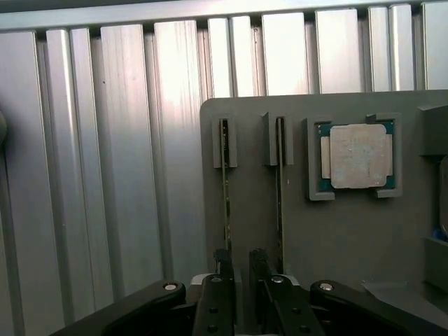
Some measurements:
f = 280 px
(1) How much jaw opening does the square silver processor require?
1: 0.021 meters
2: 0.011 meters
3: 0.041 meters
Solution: 3
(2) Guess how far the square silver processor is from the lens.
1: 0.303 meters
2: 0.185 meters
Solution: 2
